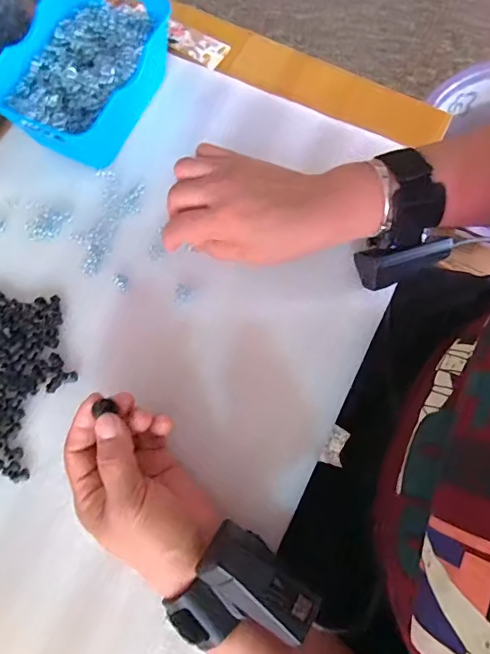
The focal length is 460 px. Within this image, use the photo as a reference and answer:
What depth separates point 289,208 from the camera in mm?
312

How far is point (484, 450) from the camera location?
200 mm

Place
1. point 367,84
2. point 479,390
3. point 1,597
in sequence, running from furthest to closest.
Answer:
1. point 367,84
2. point 1,597
3. point 479,390

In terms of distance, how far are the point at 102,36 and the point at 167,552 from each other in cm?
41.2

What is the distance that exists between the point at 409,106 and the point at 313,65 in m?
0.104

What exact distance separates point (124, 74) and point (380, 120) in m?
0.256

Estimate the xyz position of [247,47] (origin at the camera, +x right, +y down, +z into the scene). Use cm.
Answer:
(0.3, -28.6, 46.3)

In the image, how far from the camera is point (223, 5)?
1.122 metres

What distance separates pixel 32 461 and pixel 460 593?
11.41 inches

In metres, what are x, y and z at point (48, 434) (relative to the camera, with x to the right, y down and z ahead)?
(-0.149, 0.081, 0.345)

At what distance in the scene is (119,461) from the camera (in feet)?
0.918

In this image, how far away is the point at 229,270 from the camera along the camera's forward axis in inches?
14.58

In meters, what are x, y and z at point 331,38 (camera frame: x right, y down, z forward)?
(0.204, -0.682, 1.072)

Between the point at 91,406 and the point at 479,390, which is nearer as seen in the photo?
the point at 479,390

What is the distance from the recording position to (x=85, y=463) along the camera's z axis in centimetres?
29.7

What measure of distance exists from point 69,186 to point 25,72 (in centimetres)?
9.5

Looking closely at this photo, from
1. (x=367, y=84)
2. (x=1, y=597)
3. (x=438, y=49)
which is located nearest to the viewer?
(x=1, y=597)

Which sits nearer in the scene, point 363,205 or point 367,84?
point 363,205

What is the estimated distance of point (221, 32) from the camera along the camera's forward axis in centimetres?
45.8

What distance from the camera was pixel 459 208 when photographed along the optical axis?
0.329 m

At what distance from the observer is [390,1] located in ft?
3.606

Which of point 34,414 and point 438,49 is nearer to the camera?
point 34,414

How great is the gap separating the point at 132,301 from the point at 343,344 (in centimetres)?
17.3
